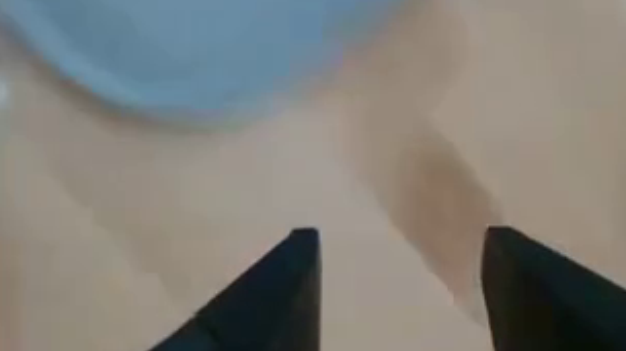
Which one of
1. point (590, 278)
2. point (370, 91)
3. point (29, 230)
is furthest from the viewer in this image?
point (370, 91)

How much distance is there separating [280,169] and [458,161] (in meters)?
0.087

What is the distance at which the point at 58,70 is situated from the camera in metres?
0.257

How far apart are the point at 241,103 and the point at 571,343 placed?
20.8 cm

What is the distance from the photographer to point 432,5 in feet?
1.019

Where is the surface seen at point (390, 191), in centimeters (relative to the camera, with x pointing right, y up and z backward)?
(3.6, -0.7, -30.1)

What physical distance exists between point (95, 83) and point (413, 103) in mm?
138

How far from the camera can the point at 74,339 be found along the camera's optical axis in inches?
10.09

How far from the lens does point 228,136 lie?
0.910ft

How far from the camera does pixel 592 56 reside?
342mm

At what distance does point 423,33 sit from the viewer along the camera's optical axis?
0.309 meters

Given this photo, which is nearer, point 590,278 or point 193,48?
point 590,278

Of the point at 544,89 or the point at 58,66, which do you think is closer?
the point at 58,66

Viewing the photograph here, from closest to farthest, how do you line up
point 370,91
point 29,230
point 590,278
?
1. point 590,278
2. point 29,230
3. point 370,91

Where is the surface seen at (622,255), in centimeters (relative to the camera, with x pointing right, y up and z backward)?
(16.4, -4.2, -34.4)

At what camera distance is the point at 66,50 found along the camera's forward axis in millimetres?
255

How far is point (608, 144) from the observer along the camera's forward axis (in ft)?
1.129

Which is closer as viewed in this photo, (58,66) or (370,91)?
(58,66)

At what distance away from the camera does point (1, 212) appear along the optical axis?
0.249 m

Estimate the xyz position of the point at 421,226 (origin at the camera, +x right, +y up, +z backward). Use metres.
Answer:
(0.050, -0.023, -0.306)

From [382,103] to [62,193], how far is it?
0.139m

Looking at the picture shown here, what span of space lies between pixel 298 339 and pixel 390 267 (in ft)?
0.732

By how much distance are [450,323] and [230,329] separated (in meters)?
0.253
